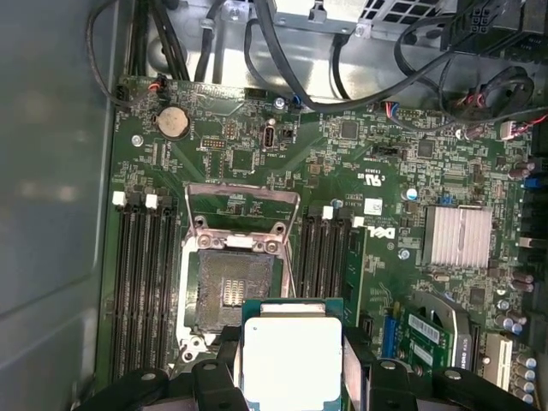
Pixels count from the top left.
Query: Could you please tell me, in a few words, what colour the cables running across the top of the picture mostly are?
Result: Mostly black
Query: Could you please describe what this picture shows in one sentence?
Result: A black gripper holds a processor with a metal lid over a green Dell motherboard, which has an open CPU socket, memory slots, a heat sink and black cables inside a metal case.
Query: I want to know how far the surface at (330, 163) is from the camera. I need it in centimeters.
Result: 24.4 cm.
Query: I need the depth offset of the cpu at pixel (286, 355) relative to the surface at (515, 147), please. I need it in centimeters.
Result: -11.5 cm.
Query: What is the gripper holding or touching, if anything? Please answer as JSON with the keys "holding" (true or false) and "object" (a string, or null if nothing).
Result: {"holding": true, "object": "processor with a metal lid"}
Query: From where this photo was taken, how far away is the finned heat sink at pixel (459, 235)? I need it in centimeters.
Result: 24.1 cm.
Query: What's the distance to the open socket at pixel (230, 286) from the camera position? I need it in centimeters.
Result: 23.6 cm.
